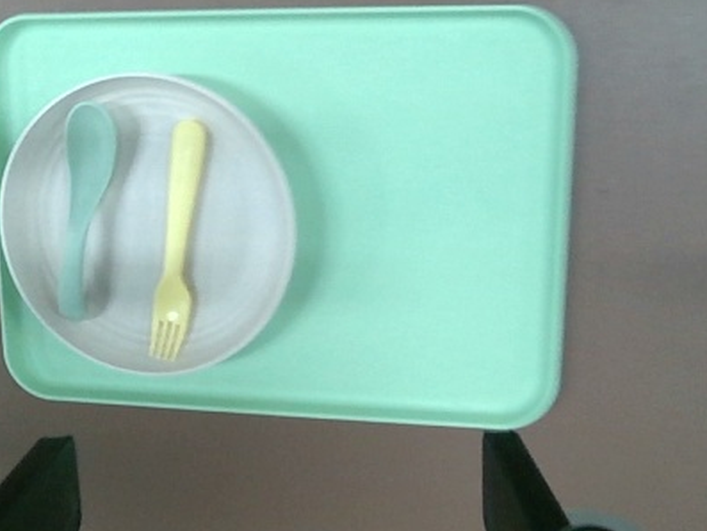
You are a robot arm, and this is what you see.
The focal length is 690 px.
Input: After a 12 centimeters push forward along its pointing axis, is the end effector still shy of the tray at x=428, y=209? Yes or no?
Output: Yes.
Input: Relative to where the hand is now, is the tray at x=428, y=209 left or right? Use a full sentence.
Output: Measured against the claw, the tray at x=428, y=209 lies right.
